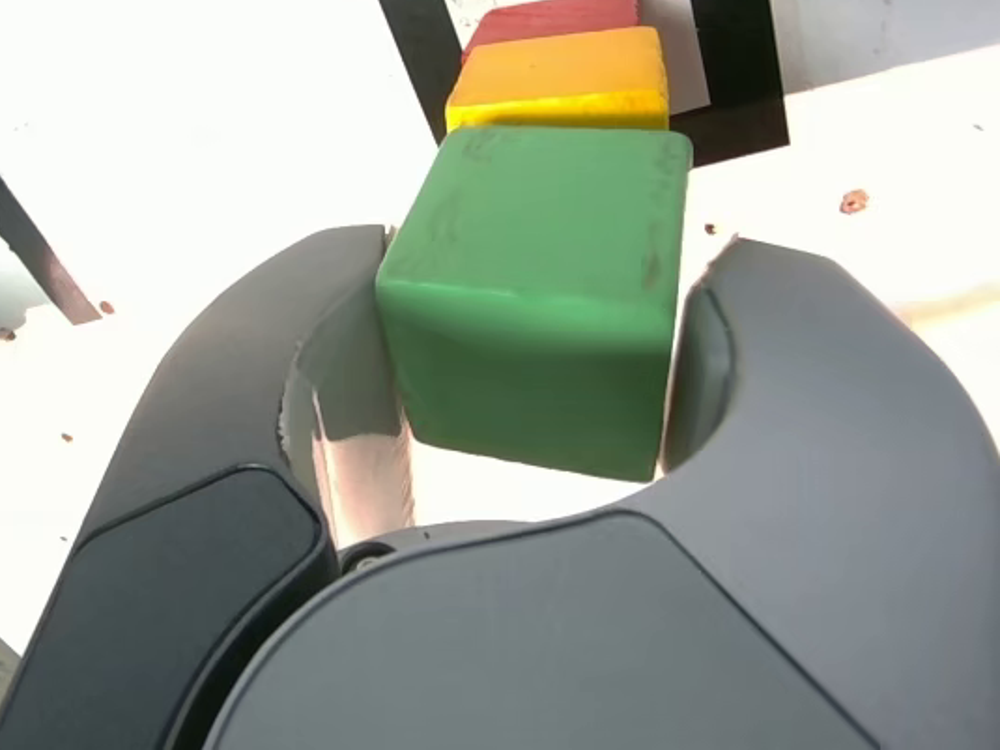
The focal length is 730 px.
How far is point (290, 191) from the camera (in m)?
0.253
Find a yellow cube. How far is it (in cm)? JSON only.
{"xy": [602, 77], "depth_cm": 13.3}
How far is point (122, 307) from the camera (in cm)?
30.7
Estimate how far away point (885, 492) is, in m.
0.061
